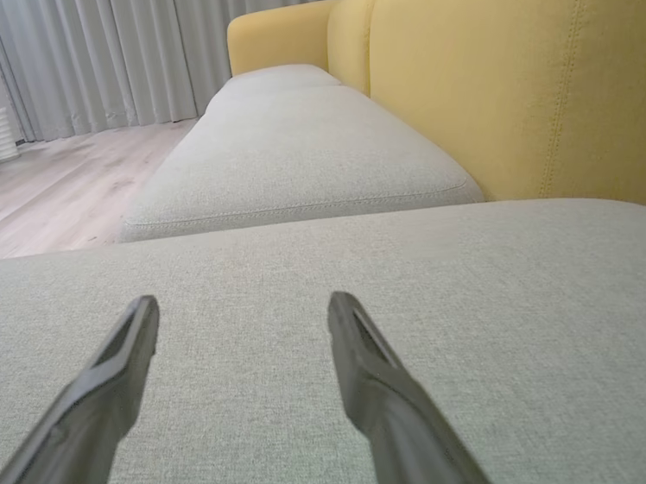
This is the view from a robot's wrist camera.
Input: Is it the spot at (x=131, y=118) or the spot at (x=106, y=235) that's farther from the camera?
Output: The spot at (x=131, y=118)
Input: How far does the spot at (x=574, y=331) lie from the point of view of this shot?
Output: ~0.269 metres
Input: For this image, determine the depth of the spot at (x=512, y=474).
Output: ~0.188 metres
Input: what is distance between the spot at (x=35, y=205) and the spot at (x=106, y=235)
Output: ~0.666 metres
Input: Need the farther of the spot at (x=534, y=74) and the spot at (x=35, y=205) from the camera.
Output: The spot at (x=35, y=205)
